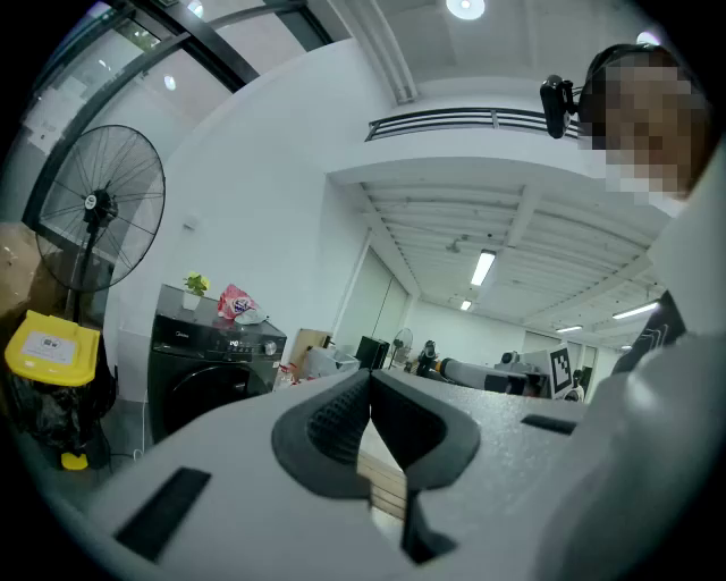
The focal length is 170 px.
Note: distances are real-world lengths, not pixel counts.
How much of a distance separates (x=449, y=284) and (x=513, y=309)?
190.7 cm

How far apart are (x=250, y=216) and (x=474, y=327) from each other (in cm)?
583.8

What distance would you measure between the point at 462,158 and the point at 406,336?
340.5 centimetres

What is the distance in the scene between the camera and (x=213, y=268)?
102.1 centimetres

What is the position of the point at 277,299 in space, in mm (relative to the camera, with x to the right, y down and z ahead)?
(-859, 115, 1555)

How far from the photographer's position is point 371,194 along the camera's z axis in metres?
2.214

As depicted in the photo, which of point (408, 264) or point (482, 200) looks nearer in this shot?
point (482, 200)

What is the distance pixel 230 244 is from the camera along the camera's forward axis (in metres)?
1.095

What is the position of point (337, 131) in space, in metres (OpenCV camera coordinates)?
(-0.334, -1.855, 1.598)

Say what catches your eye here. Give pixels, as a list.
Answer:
- machine [205, 369]

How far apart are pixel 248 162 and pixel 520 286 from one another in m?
4.320

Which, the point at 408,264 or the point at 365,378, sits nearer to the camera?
the point at 365,378

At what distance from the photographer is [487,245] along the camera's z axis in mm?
2092

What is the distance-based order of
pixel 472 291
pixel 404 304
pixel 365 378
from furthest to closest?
pixel 404 304 → pixel 472 291 → pixel 365 378

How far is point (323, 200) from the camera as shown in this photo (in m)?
1.756

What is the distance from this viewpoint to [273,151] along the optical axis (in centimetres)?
114.4

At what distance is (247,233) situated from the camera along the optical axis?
118.8cm

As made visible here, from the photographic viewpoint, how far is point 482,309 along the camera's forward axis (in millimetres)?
4534
